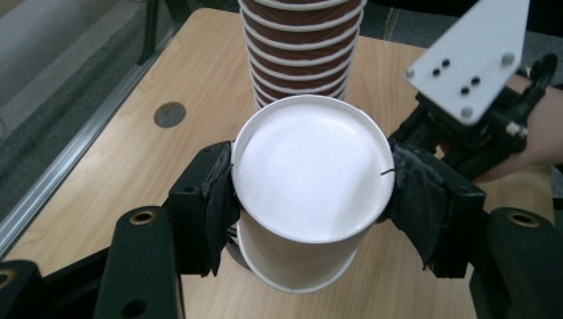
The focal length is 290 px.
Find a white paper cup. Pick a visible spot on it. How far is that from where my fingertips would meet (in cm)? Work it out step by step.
Where the fingertips would meet: at (307, 164), depth ~ 11.2 cm
White paper cup: at (311, 152), depth ~ 9.5 cm
Forward = object depth - fingertip depth = 9.5 - 11.2 = -1.7 cm
Right of the fingertips ~ 0.0 cm
Down from the fingertips ~ -0.4 cm
Total distance = sqrt(forward**2 + right**2 + down**2) = sqrt((-1.7)**2 + 0.0**2 + (-0.4)**2) = 1.7 cm
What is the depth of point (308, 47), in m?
0.193
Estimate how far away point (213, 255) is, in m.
0.079
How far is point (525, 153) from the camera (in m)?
0.204
